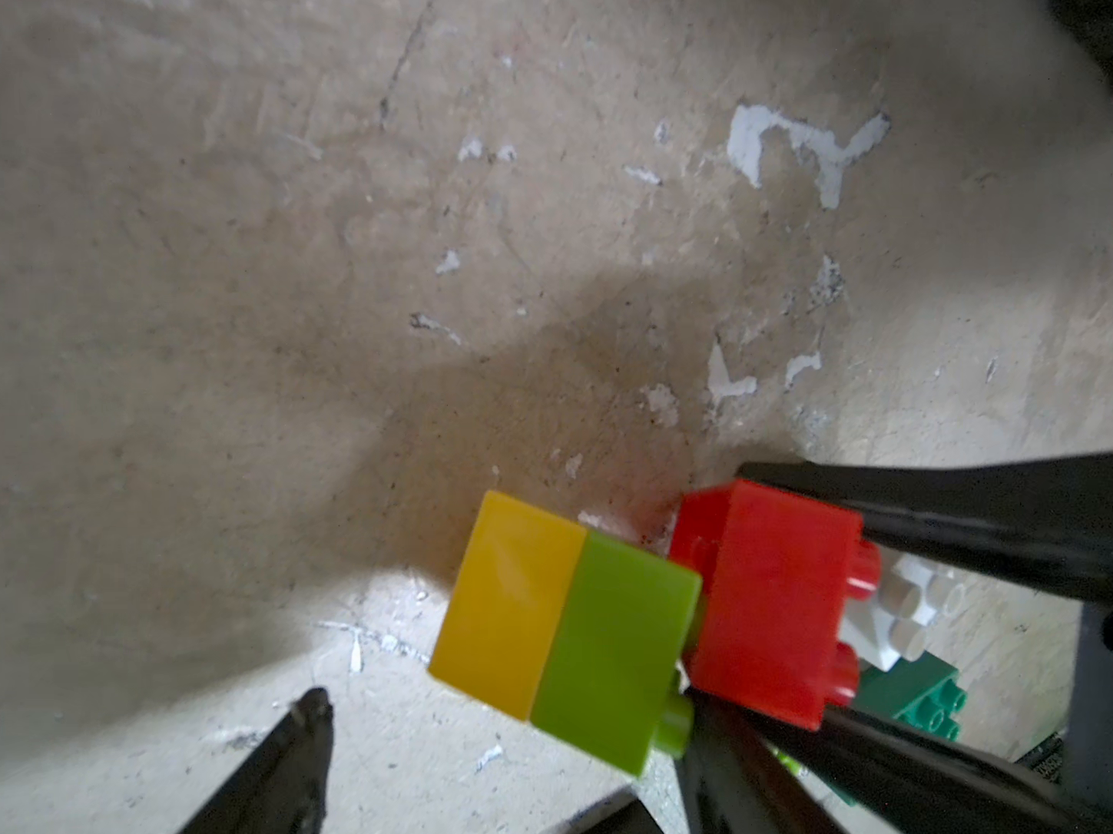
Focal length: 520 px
Input: How far away from the viewer does the yellow brick at (523,551) sit, in mm? Format: JSON
Output: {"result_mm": 88}
Input: Width across the yellow brick at (523,551), please. Report lengths in mm. Format: JSON
Output: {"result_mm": 18}
